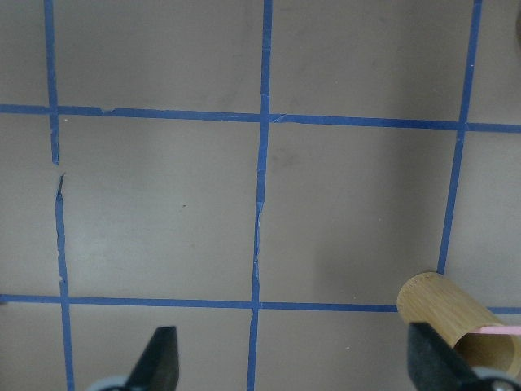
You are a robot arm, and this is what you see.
**How far to go forward till I'm level with the bamboo cylinder? (Unit: inches) Use a full sentence.**
The bamboo cylinder lies ahead of the gripper tips, along the gripper axis, by 10.6 inches.

**hmm, the bamboo cylinder... left of my hand or right? Use a full sentence.**
For alignment with the bamboo cylinder, the direction of travel is right.

